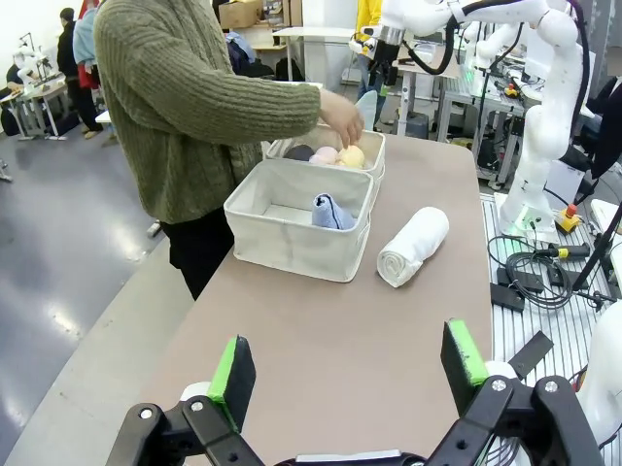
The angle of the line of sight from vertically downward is 49°.
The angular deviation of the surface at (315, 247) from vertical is 1°.
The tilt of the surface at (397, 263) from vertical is 0°.
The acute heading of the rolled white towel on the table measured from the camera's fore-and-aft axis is 45°.
